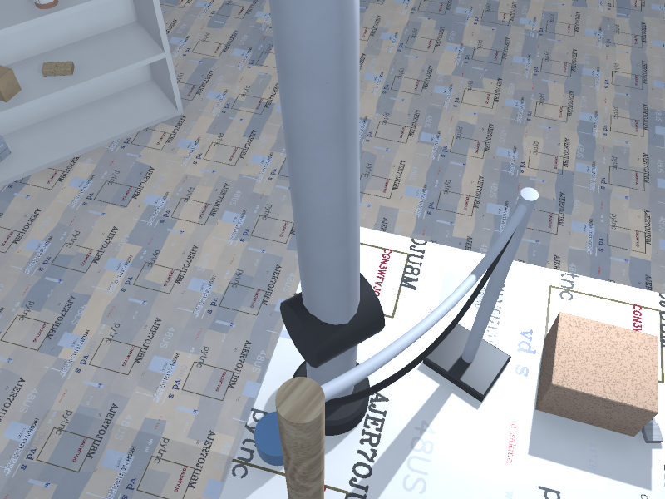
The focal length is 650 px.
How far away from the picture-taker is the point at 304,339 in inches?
21.78

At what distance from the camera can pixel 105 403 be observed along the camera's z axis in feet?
4.92

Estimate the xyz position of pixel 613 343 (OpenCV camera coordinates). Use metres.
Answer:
(0.297, 0.100, 0.690)

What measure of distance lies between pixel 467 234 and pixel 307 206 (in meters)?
1.43

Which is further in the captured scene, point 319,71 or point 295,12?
point 319,71

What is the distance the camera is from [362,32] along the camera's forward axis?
2.37 meters

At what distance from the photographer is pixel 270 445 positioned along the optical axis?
25.81 inches

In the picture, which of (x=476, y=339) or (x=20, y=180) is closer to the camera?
(x=476, y=339)

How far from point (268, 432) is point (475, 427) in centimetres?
22.2

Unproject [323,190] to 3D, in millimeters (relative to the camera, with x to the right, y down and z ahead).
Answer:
(-6, -39, 428)

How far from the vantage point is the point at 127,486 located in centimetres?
138.9

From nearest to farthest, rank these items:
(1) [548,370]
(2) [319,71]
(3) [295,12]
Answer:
(3) [295,12], (2) [319,71], (1) [548,370]

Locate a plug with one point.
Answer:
(652, 432)

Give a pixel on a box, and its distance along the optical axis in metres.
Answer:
[599,374], 0.668 metres

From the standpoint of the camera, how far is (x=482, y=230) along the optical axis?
1.82 meters

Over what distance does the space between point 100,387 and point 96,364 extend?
0.203 ft

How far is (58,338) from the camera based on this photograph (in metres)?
1.60

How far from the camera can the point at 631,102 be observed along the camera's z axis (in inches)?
84.96

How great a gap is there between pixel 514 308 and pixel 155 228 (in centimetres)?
125.1
